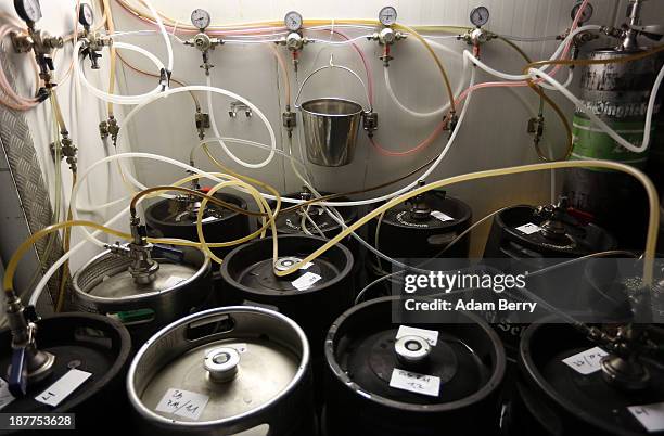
Q: How wide is the stainless steel bucket at pixel (333, 124), so I know how far to open the claw (metres)? Round it.
A: about 0.3 metres
Q: Who's farther from the camera here, the keg rim at pixel (230, 419) or the paper tag on keg at pixel (63, 387)?
A: the paper tag on keg
Q: Need the closer of the stainless steel tank at pixel (147, 297) and the stainless steel bucket at pixel (333, 124) to the camera.
A: the stainless steel tank
Q: Using depth, how far is the stainless steel bucket at pixel (333, 124) from the paper tag on keg at pixel (63, 387) (metres)? Round it.
A: about 1.2 metres
Q: Is the paper tag on keg at pixel (63, 387) more than 0.07 metres in width? Write 1 for yes and 0 for no.
A: 0
Q: Give an estimate of the overall length of the keg rim at pixel (230, 419). [metres] Round it.
A: about 0.4 metres
